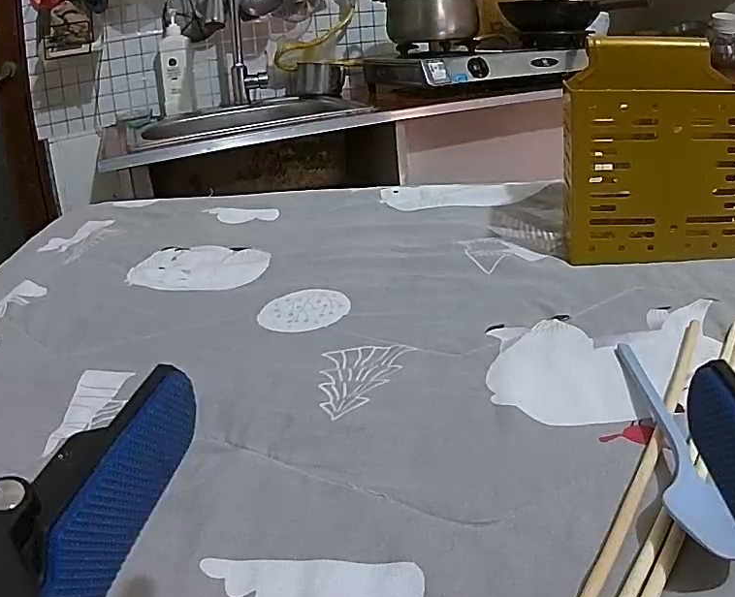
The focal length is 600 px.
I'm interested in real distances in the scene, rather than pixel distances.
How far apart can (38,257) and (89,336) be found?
0.193 meters

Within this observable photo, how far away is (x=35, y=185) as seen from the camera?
1467mm

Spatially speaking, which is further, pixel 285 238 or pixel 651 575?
pixel 285 238

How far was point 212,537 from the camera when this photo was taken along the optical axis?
21.9cm

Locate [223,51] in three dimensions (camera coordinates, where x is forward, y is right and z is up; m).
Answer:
(1.499, -0.406, 0.653)

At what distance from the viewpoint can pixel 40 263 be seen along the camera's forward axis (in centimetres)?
49.2

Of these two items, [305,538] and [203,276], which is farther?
[203,276]

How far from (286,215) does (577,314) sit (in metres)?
0.315

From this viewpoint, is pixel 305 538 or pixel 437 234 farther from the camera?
pixel 437 234

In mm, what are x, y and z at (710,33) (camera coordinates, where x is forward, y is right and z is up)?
(1724, 1214, 916)

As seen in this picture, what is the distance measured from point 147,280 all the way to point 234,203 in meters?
0.197

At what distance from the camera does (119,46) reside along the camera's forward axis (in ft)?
4.659

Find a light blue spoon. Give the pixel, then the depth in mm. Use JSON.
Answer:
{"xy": [681, 480], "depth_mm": 199}

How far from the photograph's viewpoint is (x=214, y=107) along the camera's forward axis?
5.046 ft

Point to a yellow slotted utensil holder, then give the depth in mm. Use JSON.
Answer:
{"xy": [665, 175], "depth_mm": 381}

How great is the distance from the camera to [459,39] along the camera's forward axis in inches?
54.84

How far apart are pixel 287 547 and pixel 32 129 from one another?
5.174 ft

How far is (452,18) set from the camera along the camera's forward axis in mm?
1361

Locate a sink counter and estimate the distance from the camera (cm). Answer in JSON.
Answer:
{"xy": [244, 127], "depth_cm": 109.8}

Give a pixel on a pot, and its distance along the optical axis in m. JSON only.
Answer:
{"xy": [433, 12], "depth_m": 1.347}

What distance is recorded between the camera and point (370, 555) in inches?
8.15
